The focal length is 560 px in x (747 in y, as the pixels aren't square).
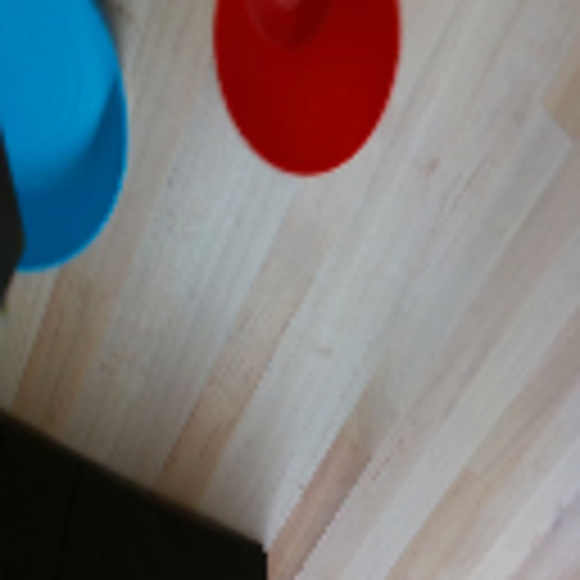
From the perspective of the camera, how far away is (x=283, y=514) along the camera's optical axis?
17.24 inches

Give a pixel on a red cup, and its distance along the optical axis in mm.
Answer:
(310, 79), 280 mm

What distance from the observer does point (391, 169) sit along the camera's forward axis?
33.5cm

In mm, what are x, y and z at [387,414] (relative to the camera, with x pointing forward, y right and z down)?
(406, 70, 69)

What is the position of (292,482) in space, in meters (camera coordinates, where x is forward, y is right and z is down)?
(0.426, 0.001, 0.111)

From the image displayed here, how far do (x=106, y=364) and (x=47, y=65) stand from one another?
0.482ft

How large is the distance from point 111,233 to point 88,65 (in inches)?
2.94

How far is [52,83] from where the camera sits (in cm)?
30.9

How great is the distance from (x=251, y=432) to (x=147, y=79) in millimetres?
197

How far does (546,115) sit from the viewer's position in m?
0.330

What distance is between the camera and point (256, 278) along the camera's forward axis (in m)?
0.357

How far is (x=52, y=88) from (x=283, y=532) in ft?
0.957

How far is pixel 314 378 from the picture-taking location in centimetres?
39.0

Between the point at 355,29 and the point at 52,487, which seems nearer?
the point at 355,29

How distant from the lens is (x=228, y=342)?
1.230 feet

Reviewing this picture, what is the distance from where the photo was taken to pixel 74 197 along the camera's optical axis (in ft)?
1.024

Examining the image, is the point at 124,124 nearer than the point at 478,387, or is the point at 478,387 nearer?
the point at 124,124

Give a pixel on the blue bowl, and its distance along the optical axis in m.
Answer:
(52, 124), 0.315 m
